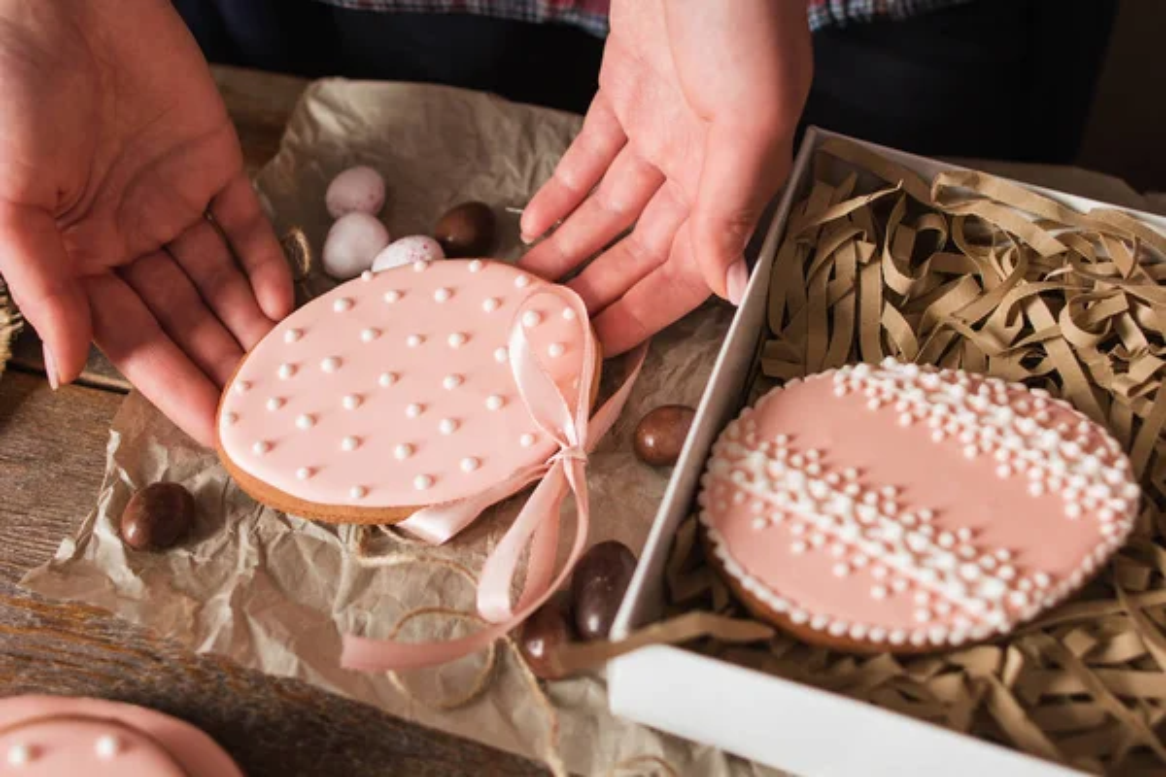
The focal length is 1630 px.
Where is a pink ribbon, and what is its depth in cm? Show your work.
Position in the image: (535, 507)
Edges: (422, 667), (585, 309)
Size in pixels = √((585 - 422)² + (667 - 309)²) = 393 px
Physical size ≈ 10.9 cm
Distance = focal length · physical size / size in pixels = 1630 · 10.9 / 393 = 45.2 cm
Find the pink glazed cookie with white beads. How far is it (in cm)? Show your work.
Position in the image: (910, 507)
Edges: (700, 511), (1139, 496)
Size in pixels = √((1139 - 700)² + (511 - 496)²) = 439 px
Physical size ≈ 11.3 cm
Distance = focal length · physical size / size in pixels = 1630 · 11.3 / 439 = 42.0 cm
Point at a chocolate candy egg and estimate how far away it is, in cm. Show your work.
Position in the image: (601, 587)
Edges: (585, 638), (615, 540)
Size in pixels = √((615 - 585)² + (638 - 540)²) = 102 px
Physical size ≈ 2.7 cm
Distance = focal length · physical size / size in pixels = 1630 · 2.7 / 102 = 43.1 cm
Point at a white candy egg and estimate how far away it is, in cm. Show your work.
Position in the image: (409, 253)
Edges: (374, 261), (440, 245)
Size in pixels = √((440 - 374)² + (261 - 245)²) = 68 px
Physical size ≈ 2.1 cm
Distance = focal length · physical size / size in pixels = 1630 · 2.1 / 68 = 50.3 cm
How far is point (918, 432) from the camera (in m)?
0.434
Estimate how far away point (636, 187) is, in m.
0.521
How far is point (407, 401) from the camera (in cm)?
46.9
